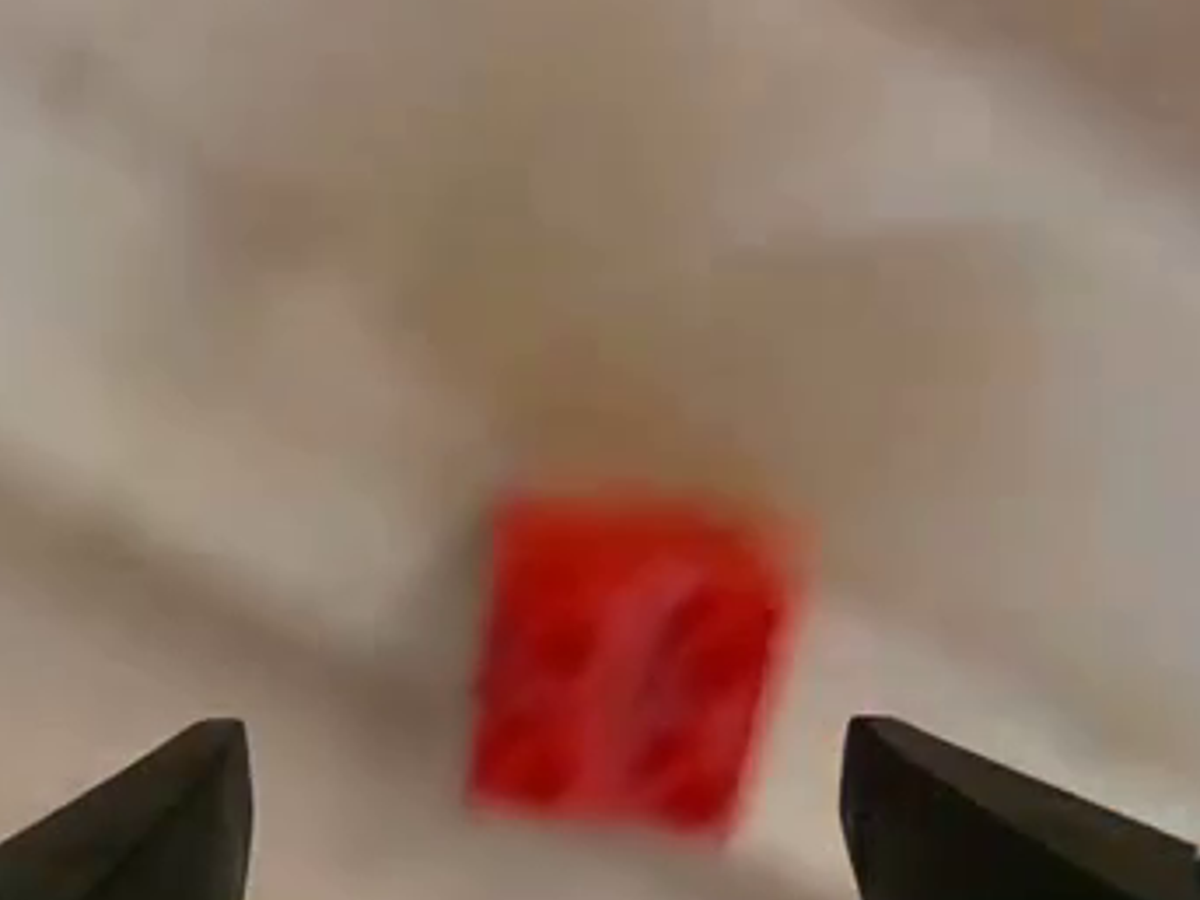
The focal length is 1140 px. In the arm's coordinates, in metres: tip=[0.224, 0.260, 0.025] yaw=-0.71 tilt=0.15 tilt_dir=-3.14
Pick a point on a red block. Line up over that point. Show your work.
Red block: at (645, 590)
Going straight down, the gripper lands at: (566, 674)
Offset right in the picture ≈ 0.009 m
Offset up in the picture ≈ 0.010 m
Picture right, in the arm's axes = (cos(yaw), sin(yaw)) = (cos(-0.71), sin(-0.71)) = (0.758, -0.652)
Picture up, in the arm's axes = (-sin(yaw), cos(yaw)) = (0.652, 0.758)
Move = offset right × picture right + offset up × picture up = 0.009 × (0.758, -0.652) + 0.010 × (0.652, 0.758) = (0.013, 0.002) m
Target = tip + move = (0.224, 0.260) + (0.013, 0.002) = (0.237, 0.262) m
Length of the move = √(0.013² + 0.002²) = 0.013 m
Lined up to begin with (within 0.02 m)? 0.013 < 0.02, so yes
